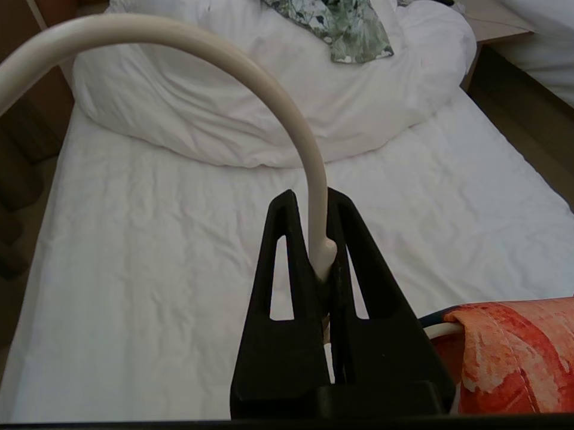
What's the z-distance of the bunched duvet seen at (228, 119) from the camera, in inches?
36.5 in or so.
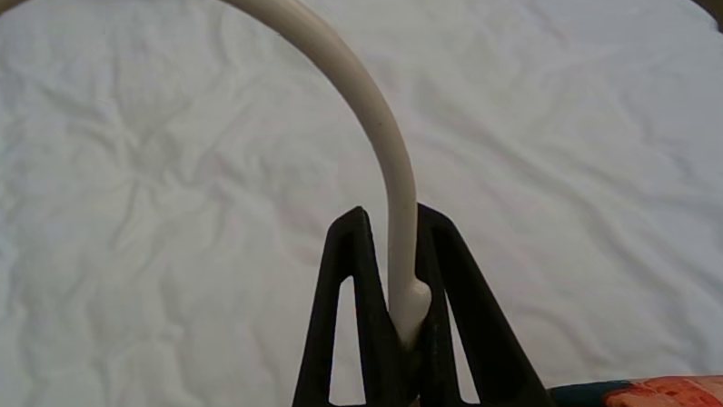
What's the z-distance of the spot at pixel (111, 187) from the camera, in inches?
22.7 in or so.
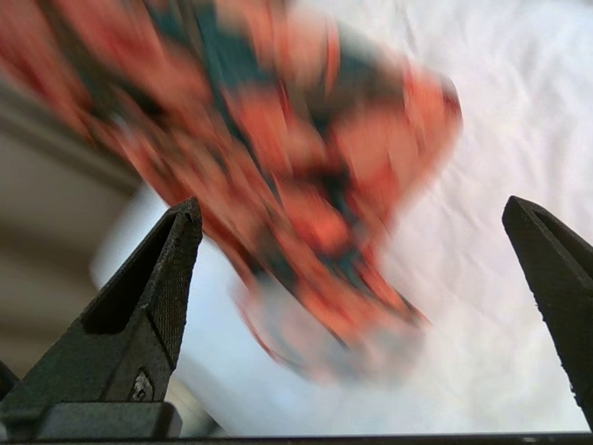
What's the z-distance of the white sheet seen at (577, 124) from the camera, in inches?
24.8 in or so.
